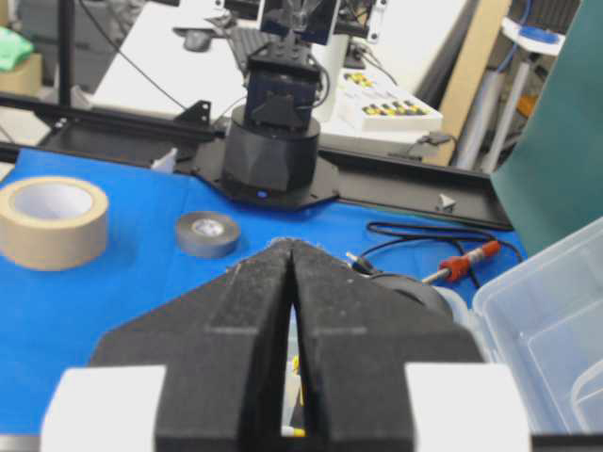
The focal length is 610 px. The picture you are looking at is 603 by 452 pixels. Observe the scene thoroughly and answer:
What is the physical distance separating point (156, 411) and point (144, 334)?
14 mm

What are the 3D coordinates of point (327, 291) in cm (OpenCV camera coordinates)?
(0.5, 1.0, 10.9)

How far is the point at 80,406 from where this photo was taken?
77 millimetres

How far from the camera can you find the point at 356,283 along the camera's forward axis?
0.112m

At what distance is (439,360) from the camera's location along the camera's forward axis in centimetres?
8.0

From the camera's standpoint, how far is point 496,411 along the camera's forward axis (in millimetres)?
74

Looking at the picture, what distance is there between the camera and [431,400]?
0.252 ft

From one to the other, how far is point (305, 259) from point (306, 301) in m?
0.024

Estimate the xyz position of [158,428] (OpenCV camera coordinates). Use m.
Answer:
(-0.018, 0.025, 0.078)

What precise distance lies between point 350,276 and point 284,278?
0.017 metres

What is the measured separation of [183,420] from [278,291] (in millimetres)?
46

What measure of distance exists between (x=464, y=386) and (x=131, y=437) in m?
0.042

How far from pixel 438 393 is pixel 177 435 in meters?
0.033

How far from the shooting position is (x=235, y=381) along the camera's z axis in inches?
3.18

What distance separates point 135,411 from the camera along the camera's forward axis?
0.254ft

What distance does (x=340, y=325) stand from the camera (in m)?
0.091

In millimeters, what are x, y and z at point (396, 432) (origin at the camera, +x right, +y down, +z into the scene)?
(12, 24, 75)

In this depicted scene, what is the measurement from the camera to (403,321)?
0.304 feet
